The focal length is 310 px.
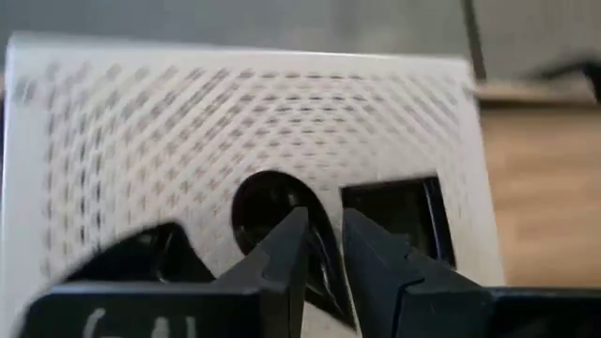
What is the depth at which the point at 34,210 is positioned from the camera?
6.33 inches

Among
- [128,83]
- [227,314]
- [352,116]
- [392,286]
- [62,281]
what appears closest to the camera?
[227,314]

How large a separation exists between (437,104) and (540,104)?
0.352m

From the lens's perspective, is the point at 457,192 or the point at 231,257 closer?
the point at 231,257

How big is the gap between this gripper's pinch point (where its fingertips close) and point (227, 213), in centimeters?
9.5

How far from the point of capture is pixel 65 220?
16.4 centimetres

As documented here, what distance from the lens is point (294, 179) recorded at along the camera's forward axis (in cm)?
19.8

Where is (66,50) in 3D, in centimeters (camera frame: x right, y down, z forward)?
(-13.7, -7.0, 17.4)

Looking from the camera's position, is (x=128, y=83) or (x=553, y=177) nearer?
(x=128, y=83)

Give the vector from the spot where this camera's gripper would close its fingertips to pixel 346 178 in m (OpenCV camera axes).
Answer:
(0.019, -0.014, 0.098)

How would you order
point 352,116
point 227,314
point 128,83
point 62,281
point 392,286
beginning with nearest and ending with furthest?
point 227,314 → point 392,286 → point 62,281 → point 128,83 → point 352,116

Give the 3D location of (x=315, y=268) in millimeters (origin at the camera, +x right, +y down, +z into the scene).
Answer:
(8, 60, 186)

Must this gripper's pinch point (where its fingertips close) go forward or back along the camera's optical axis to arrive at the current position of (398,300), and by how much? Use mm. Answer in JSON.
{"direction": "back", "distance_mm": 48}

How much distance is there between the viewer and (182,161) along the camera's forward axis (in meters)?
0.183

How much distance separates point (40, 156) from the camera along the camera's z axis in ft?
0.540

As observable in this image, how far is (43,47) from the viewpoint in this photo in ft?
0.563

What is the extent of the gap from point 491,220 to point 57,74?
0.995 ft

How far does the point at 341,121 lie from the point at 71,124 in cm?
16.3

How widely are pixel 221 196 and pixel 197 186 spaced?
1.5 centimetres

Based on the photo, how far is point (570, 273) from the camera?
1.429ft

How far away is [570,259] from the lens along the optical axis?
1.441 feet

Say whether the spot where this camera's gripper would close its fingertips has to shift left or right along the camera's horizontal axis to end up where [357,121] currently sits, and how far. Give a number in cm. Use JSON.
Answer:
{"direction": "right", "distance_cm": 2.8}

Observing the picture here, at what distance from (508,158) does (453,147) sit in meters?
0.278

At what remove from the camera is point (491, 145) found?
43.3cm

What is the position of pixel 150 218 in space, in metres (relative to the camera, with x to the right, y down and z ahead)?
(-0.088, 0.027, 0.175)

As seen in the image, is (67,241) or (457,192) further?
(457,192)

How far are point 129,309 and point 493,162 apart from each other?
49.2 cm
